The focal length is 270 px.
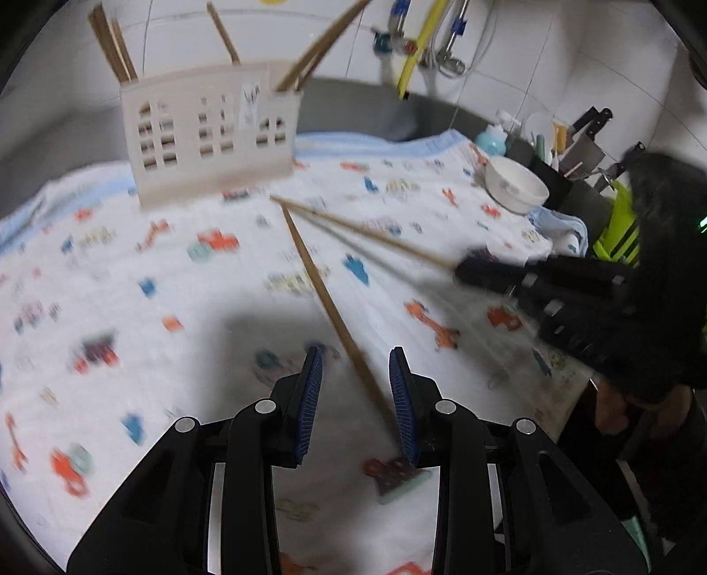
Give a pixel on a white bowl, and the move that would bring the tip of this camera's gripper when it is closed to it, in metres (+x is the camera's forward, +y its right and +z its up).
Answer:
(515, 186), offset (0.232, 0.256, 0.195)

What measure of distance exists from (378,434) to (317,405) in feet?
0.13

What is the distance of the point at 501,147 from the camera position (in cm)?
44.3

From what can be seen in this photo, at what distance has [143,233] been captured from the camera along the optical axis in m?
0.20

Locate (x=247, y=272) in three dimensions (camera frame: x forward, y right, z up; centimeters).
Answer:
(19.9, -8.4, 1.1)

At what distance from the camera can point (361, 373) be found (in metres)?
0.17

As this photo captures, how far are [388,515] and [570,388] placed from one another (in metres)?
0.20

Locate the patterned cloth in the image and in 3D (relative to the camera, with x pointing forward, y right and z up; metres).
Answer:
(133, 274), at (0.168, -0.183, 0.009)

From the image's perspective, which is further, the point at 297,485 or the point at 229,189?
the point at 229,189

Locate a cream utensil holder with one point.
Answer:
(208, 133)

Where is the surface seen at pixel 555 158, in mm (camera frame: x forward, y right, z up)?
(427, 435, 279)

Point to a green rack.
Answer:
(619,230)

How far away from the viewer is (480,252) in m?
0.29

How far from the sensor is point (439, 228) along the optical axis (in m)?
0.30

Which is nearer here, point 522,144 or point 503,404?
point 503,404

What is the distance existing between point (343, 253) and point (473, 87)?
0.58 m

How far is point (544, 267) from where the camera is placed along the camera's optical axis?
0.14 m

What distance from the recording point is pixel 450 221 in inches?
12.67

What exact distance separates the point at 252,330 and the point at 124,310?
10.6 centimetres

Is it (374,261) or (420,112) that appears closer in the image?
(374,261)

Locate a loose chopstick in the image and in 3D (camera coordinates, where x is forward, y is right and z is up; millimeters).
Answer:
(327, 310), at (193, -20, -17)

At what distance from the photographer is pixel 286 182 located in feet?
0.98
